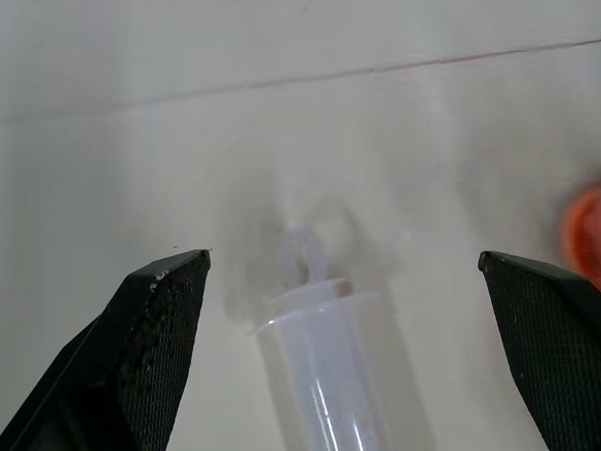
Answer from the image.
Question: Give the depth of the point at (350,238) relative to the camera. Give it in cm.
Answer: Roughly 20.4 cm.

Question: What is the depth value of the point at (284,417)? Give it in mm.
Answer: Close to 173 mm.

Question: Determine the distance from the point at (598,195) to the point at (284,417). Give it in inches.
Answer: Around 7.8 in.

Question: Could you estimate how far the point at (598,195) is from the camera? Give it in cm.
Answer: It's 21.2 cm away.

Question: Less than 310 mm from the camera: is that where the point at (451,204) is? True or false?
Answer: True.

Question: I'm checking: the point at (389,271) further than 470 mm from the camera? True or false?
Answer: False.

